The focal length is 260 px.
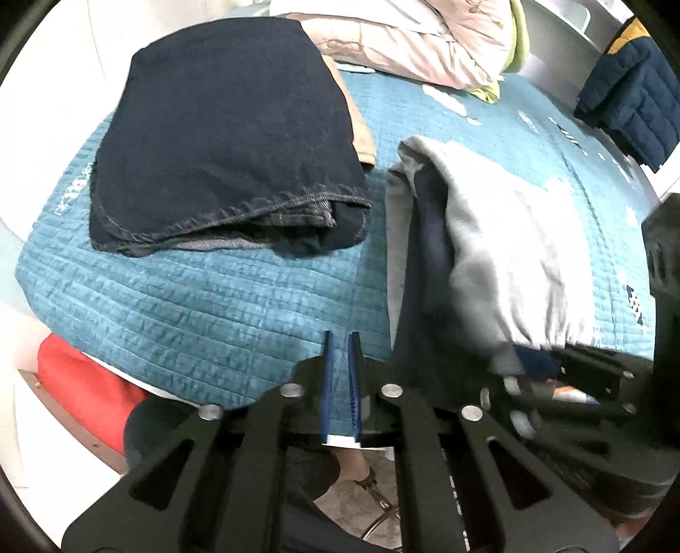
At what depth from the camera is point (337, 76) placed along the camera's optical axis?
11.40 inches

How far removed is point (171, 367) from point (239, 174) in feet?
0.538

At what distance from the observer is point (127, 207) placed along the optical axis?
6.91 inches

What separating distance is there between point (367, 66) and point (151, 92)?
406 millimetres

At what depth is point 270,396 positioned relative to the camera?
73 millimetres

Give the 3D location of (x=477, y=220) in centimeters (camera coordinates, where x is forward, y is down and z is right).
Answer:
(12.0, -2.8, 7.1)

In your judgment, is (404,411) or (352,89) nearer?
(404,411)

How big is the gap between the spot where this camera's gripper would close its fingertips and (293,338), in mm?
77

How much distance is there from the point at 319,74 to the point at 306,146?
99 mm

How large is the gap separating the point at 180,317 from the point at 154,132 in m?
0.178

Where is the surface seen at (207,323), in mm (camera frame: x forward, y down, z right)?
(192, 41, -108)

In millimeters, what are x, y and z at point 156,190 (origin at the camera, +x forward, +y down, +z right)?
(174, -71, -156)

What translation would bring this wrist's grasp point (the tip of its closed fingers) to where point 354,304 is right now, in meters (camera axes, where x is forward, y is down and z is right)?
(0.084, -0.010, 0.012)

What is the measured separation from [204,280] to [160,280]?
4.7 cm

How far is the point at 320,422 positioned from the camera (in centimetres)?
6.8

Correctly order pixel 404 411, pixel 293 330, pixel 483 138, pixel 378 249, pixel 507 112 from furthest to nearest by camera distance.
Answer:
pixel 507 112 > pixel 483 138 > pixel 378 249 > pixel 293 330 > pixel 404 411

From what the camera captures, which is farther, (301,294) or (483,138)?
(483,138)

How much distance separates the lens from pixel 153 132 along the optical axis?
0.175 m

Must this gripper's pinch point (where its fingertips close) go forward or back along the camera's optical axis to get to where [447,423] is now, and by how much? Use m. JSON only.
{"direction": "back", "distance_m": 0.065}

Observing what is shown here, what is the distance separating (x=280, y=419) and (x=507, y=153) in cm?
49.9

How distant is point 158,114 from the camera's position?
177 mm

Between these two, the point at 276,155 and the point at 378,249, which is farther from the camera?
the point at 378,249

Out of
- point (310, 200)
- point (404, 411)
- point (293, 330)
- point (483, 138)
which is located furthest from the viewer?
point (483, 138)

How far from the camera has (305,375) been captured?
0.087m

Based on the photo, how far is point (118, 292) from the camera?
0.614ft

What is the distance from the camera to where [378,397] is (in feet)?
0.249

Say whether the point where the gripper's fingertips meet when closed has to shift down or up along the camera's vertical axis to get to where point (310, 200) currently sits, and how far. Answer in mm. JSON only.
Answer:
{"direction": "up", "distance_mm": 83}
